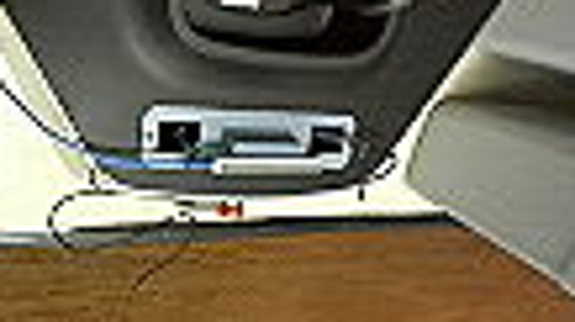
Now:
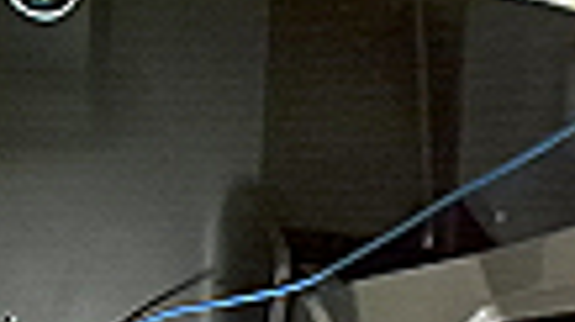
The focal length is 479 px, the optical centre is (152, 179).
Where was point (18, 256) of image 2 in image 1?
out of view
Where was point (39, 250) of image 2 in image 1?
out of view
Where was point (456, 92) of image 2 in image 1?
out of view
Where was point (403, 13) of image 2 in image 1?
out of view
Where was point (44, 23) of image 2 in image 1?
out of view
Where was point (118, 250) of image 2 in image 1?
out of view
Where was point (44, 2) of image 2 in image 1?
out of view
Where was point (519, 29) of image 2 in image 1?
out of view
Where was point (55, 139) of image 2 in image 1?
out of view
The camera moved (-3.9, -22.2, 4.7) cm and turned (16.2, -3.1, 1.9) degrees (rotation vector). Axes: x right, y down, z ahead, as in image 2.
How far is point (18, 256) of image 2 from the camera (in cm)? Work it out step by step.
Same point in image 1: out of view, so can't triangulate
Depth ≈ 32.9 cm
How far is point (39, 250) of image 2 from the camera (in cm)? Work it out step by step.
Same point in image 1: out of view, so can't triangulate
Depth ≈ 33.2 cm
